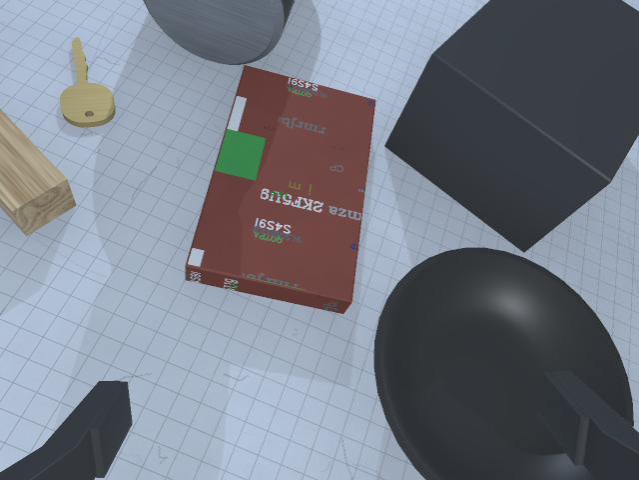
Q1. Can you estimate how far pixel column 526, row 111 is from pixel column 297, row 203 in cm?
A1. 10.8 cm

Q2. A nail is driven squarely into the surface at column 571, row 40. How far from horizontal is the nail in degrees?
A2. 90°

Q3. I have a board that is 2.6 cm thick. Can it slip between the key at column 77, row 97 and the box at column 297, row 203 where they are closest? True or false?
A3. True

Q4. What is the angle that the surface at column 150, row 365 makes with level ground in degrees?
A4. 0°

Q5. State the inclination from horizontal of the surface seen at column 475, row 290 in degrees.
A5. 41°

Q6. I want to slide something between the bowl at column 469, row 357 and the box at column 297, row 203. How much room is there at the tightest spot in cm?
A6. 1.5 cm

